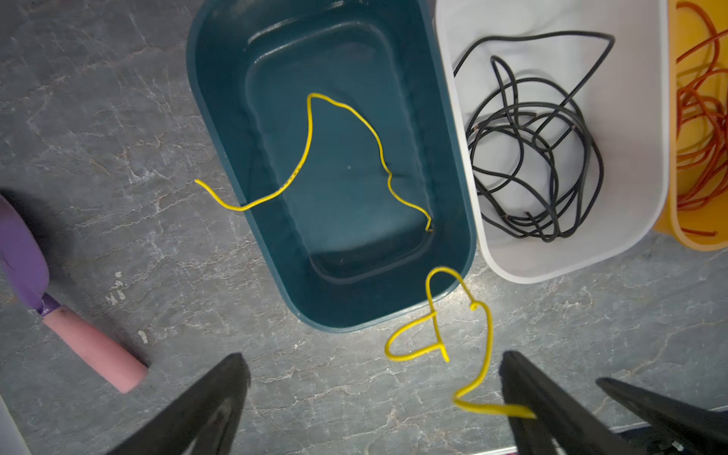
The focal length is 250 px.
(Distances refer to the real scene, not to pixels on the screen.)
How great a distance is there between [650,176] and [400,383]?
312 mm

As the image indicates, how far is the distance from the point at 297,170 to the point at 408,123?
11.1 cm

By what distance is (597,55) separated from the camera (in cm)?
21.5

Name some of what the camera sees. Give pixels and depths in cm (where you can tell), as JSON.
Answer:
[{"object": "white bin", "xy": [645, 157], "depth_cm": 21.3}, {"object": "knotted yellow cable", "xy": [488, 334]}]

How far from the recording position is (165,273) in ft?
0.859

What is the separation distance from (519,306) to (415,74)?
267 mm

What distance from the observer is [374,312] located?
0.227 meters

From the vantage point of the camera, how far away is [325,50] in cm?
22.3

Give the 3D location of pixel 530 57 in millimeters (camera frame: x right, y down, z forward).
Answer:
(151, -146, 239)

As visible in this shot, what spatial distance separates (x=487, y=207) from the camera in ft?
0.881

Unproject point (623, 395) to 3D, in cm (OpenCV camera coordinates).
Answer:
(13.4, 8.5, 13.5)

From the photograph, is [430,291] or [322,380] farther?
[322,380]

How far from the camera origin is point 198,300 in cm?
27.1

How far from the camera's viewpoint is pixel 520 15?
0.230 m

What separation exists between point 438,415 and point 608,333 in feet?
0.775

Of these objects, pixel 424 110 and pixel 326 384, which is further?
pixel 326 384

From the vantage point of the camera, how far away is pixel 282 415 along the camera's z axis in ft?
1.025

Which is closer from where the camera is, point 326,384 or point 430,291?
point 430,291
